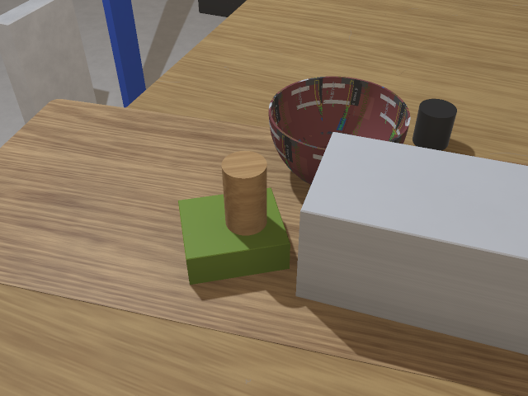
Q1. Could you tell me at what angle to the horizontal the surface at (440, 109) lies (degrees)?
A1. 0°

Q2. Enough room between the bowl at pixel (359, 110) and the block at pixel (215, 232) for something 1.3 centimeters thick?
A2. Yes

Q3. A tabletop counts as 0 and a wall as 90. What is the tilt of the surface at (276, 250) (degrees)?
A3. 89°

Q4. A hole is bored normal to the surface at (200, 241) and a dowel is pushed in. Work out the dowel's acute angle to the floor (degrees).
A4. 90°

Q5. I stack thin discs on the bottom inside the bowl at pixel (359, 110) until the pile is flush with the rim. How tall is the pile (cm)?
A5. 5.7 centimeters

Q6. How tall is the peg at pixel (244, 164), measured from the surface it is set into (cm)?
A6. 5.1 centimeters

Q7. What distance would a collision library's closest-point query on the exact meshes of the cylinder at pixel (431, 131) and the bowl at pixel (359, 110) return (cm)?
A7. 3.3 centimeters

